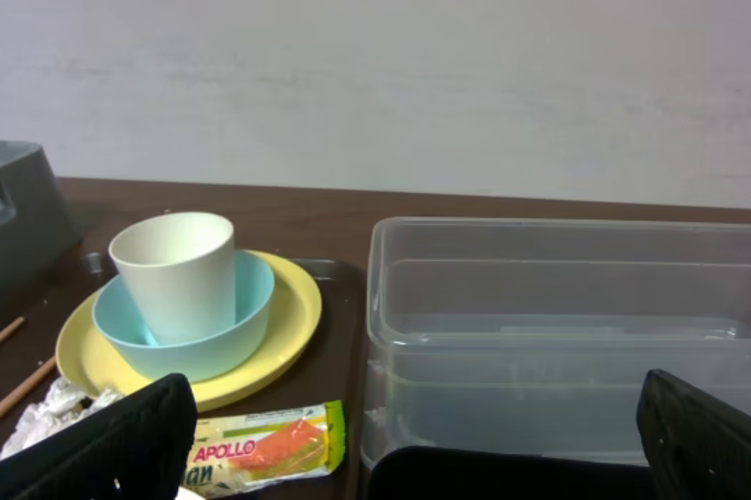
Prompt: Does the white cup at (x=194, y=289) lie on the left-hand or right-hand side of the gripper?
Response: left

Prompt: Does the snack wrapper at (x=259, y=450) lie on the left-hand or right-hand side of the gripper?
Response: left

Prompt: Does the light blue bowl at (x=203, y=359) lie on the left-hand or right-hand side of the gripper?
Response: left

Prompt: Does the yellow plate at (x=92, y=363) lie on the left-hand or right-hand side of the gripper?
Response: left

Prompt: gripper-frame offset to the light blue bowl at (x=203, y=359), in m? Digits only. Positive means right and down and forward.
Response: -0.131, 0.113, 0.159

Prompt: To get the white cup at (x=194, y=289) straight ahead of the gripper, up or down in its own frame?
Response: down

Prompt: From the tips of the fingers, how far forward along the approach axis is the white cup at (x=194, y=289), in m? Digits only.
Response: 0.178

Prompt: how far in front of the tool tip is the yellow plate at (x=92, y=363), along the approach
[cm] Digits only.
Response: 16.9

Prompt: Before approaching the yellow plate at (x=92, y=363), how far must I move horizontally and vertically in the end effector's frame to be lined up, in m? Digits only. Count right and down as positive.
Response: -0.214, 0.125

